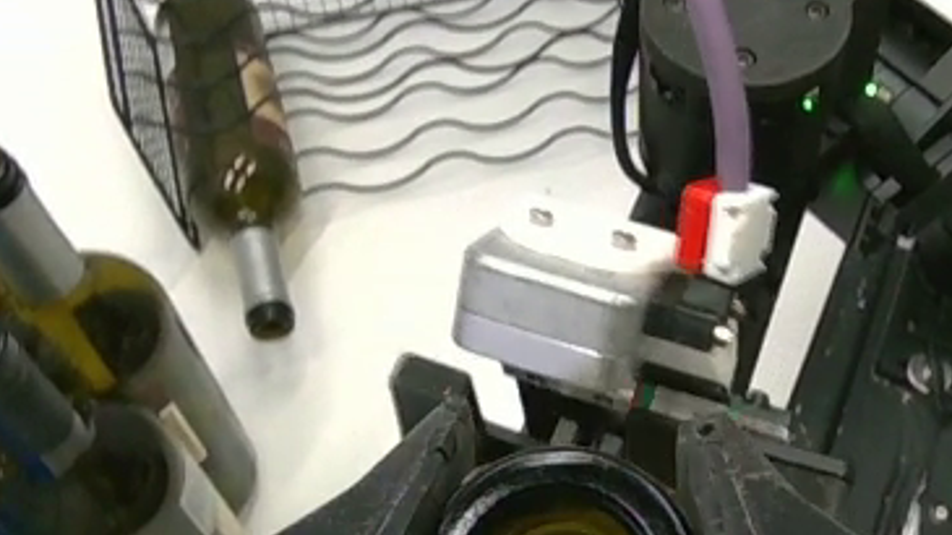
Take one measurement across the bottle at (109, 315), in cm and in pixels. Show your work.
Physical span ~ 5.1 cm
Endpoints: (68, 356), (150, 276)
Span in pixels = sqrt((150 - 68)**2 + (356 - 276)**2) = 115 px
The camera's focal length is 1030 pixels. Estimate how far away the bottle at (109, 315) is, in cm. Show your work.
Distance from the camera = focal length * physical span / span in pixels = 1030 * 5.1 / 115 = 45.7 cm
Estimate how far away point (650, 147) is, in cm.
30.3
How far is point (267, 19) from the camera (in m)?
0.82
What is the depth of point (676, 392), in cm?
25.8
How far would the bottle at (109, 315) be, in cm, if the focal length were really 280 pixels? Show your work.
Distance from the camera = focal length * physical span / span in pixels = 280 * 5.1 / 115 = 12.4 cm
